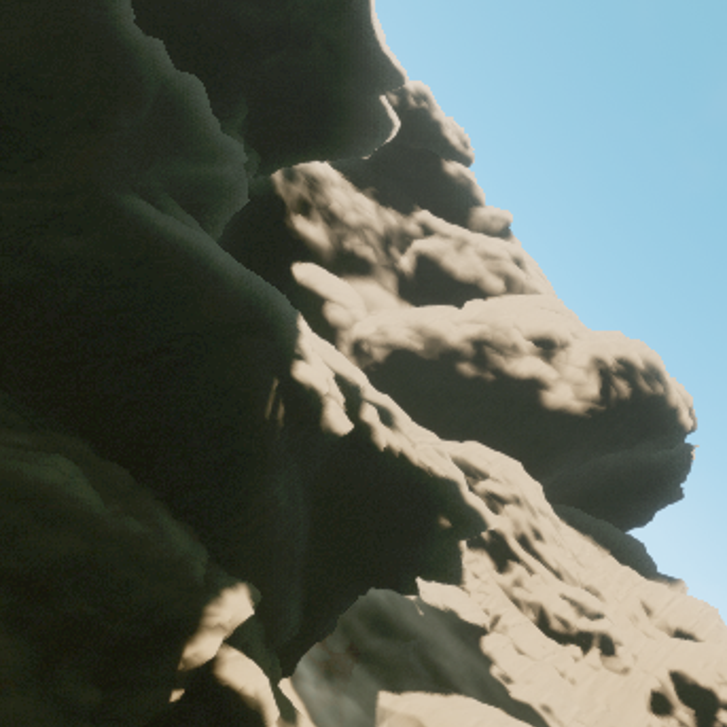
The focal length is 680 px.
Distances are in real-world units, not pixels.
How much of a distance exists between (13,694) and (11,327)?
41.6 feet

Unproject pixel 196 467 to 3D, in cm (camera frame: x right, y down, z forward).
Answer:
(-664, 420, 2665)

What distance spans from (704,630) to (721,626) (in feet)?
9.57

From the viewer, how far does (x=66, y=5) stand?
23548 mm

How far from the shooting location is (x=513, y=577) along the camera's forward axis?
56695 millimetres

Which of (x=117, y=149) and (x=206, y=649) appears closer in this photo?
(x=206, y=649)

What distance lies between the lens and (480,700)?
1953 inches

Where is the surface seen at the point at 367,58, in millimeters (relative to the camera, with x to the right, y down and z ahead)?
(315, -23478, 54347)

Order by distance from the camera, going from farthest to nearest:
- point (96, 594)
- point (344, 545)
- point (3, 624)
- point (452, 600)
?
point (452, 600) > point (344, 545) > point (96, 594) > point (3, 624)

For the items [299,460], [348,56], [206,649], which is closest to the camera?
[206,649]

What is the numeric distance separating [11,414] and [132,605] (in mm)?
7655

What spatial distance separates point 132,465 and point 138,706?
10.2 meters

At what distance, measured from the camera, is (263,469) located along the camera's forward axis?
2785 cm

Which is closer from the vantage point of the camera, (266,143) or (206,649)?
(206,649)

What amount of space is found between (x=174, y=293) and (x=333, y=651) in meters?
36.2

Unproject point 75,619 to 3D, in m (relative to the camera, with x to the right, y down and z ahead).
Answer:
(-8.04, 7.20, 18.49)

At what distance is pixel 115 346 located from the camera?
2569 centimetres

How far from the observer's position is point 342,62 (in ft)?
175

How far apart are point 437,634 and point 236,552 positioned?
2991cm

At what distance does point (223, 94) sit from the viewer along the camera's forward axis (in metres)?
44.3

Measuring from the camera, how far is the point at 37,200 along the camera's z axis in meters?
26.0

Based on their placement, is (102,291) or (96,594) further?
(102,291)

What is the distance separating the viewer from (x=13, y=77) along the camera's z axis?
71.1 ft
